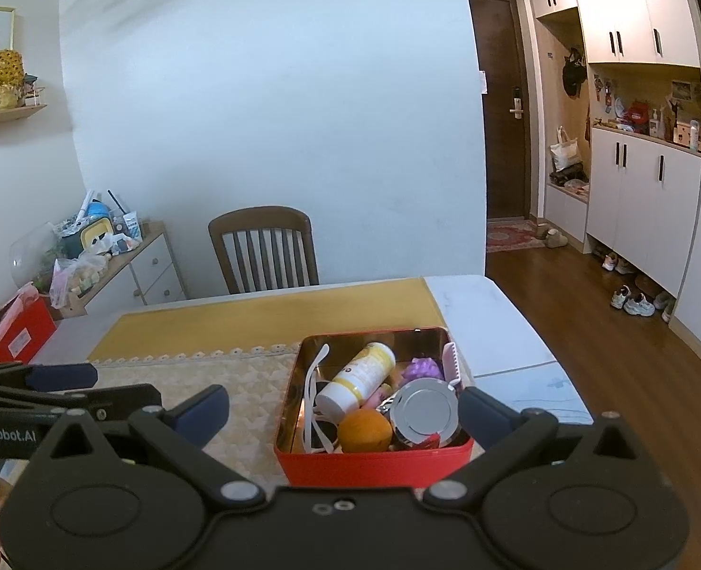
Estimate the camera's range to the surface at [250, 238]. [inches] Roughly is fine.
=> 51
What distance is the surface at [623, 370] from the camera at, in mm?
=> 1248
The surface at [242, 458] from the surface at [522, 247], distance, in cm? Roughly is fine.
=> 263
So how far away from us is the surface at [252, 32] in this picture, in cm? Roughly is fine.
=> 98
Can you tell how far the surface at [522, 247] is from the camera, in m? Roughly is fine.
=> 2.49
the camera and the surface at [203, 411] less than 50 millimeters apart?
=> Nope.
